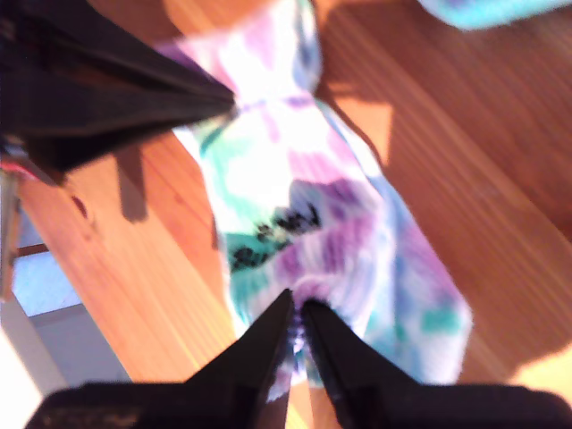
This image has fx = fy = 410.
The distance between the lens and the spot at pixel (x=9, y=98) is 5.2 in.
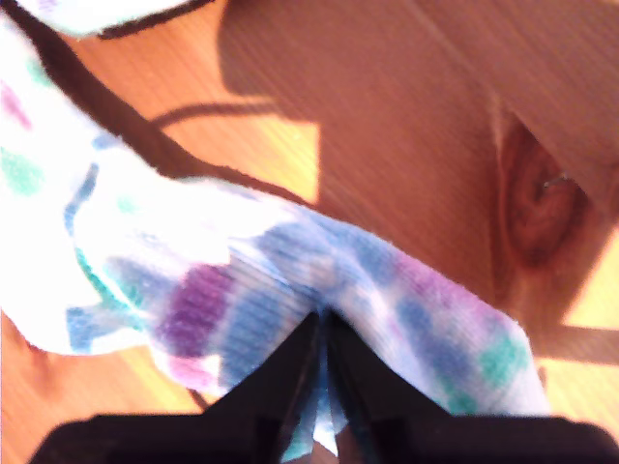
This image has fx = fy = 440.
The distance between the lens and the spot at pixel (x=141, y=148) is 5.7 in.
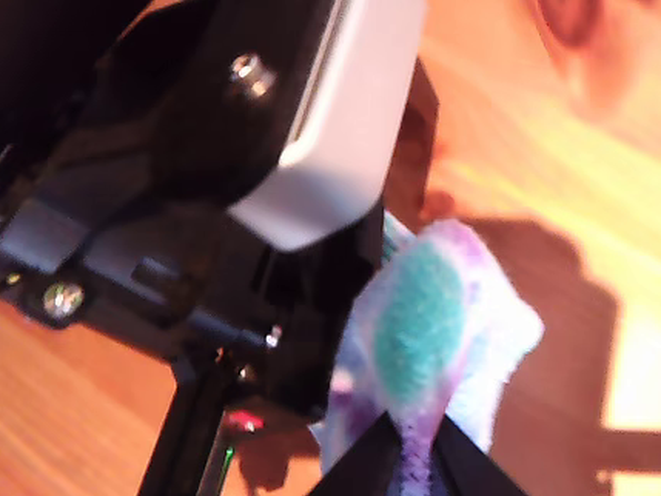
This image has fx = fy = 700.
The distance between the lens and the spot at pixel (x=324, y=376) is 7.2 in.
